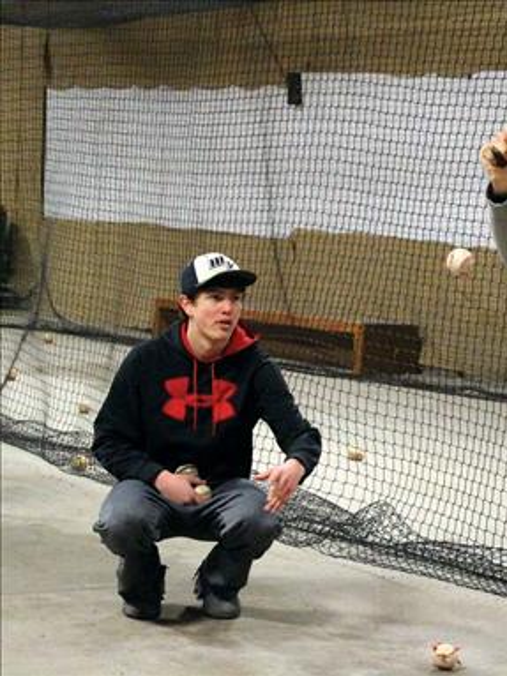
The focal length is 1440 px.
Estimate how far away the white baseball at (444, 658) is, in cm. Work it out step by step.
Edges: (431, 656), (460, 656)
Actual size ≈ 8.2 cm
Apparent size = 460 - 431 = 29 px
Depth = focal length · actual size / apparent size = 1440 · 8.2 / 29 = 407.2 cm
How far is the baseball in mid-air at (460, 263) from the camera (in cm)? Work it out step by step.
Edges: (445, 261), (475, 261)
Actual size ≈ 10.1 cm
Apparent size = 475 - 445 = 30 px
Depth = focal length · actual size / apparent size = 1440 · 10.1 / 30 = 484.8 cm
